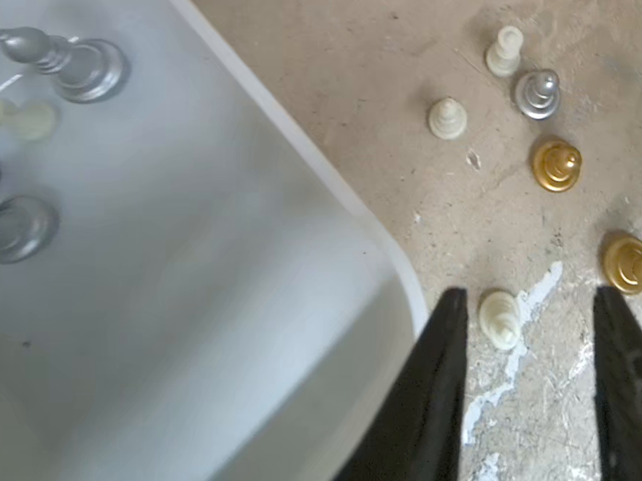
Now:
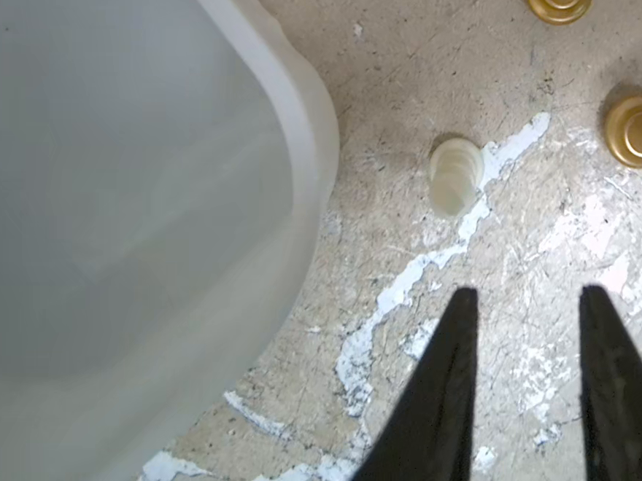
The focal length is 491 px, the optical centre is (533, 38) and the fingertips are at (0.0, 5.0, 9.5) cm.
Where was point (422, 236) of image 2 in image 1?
[477, 379]
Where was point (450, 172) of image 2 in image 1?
[495, 320]
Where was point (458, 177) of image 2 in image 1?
[501, 324]
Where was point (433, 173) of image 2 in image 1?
[482, 324]
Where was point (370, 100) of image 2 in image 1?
[430, 271]
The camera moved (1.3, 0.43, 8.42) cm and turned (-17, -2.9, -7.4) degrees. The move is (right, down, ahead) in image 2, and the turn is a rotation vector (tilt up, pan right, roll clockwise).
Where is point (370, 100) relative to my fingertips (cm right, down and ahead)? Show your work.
Match in image 1: (430, 271)
Lens distortion: small
Without the rotation = (430, 271) rotated by (17, 2.9, 7.4) degrees = (446, 98)
Shift in x = 446 − 370 = 76 px
Pixels from centre = 446 − 533 = -87 px
Depth = (focal length × move right − pixels from centre × move ahead) / shift = (491 × 1.3 − (-87) × 8.42) / 76 = (638.3 − (-732.54)) / 76 = 1370.84 / 76 = 18.0 cm
Right of the camera ≈ -6.0 cm
Down from the camera ≈ 2.1 cm
Offset = (right, down, depth) − fingertips = (-6.0, 2.1, 18.0) − (0.0, 5.0, 9.5) = (-6.0, -2.9, 8.5) cm
Between the fingers? no
